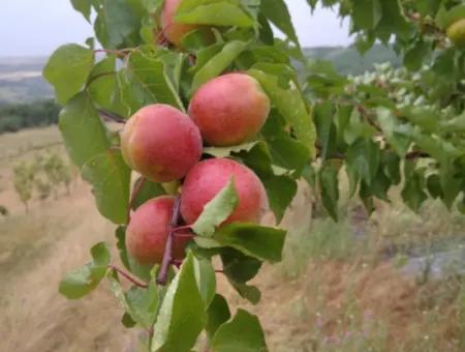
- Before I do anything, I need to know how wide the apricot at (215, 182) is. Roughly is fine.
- approximately 48 millimeters
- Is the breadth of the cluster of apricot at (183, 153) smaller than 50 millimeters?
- no
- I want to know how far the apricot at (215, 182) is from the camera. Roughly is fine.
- approximately 520 millimeters
